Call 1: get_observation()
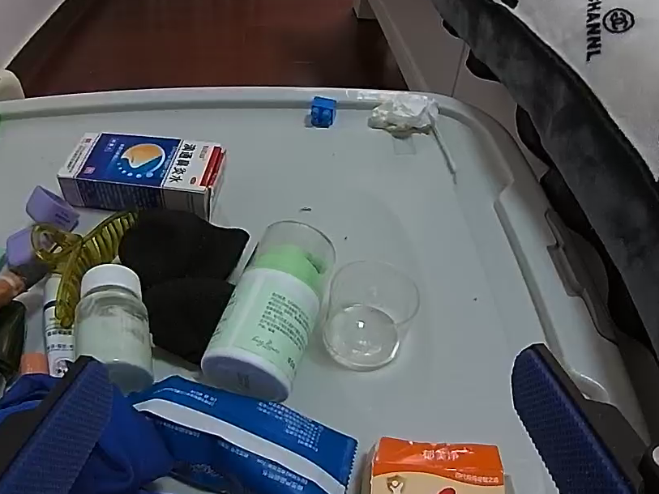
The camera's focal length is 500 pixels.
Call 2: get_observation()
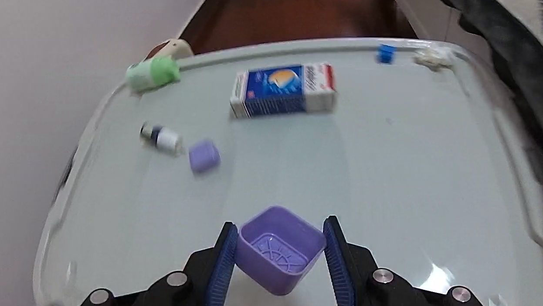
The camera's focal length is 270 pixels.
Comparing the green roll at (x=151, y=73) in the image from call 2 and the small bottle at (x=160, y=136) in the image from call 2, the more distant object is the green roll.
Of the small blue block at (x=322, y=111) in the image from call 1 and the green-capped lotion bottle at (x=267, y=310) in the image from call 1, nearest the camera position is the green-capped lotion bottle.
